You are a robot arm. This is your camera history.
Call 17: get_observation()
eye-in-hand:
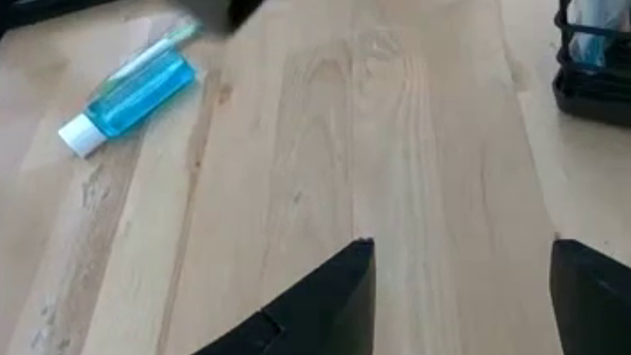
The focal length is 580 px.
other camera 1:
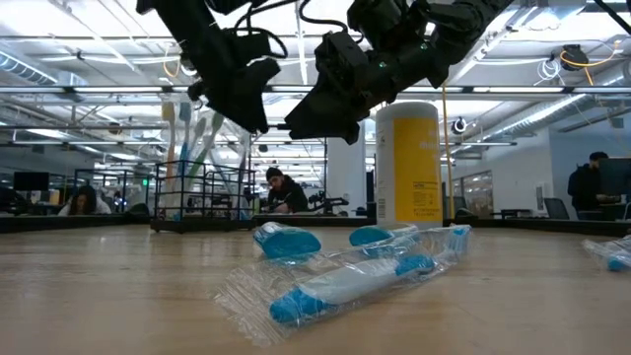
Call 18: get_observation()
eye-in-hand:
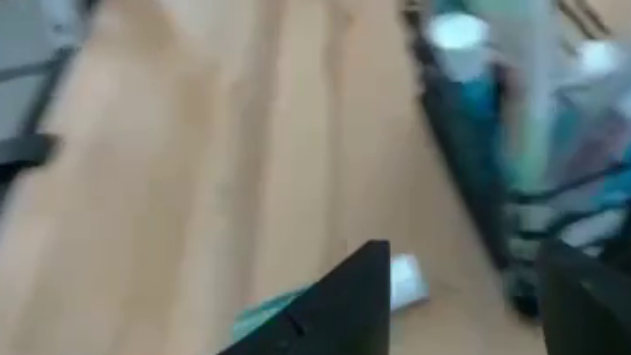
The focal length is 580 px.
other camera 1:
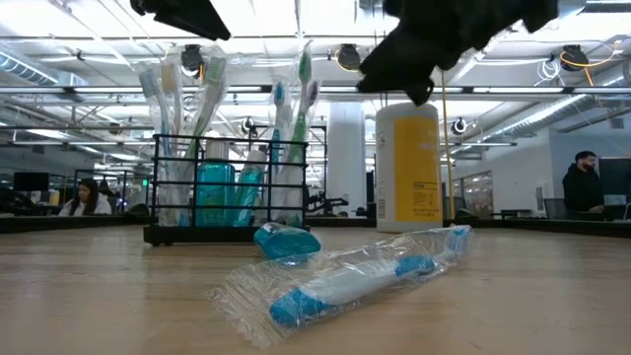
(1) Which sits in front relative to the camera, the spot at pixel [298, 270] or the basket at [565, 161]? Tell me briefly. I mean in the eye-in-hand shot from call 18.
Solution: Should be the basket at [565, 161].
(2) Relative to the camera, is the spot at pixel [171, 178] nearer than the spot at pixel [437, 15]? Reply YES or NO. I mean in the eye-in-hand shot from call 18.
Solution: NO
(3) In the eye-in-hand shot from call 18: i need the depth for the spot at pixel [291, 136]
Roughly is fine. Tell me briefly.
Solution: Around 374 mm.
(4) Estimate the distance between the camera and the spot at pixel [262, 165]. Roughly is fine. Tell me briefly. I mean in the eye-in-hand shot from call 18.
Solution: The depth is 367 mm.
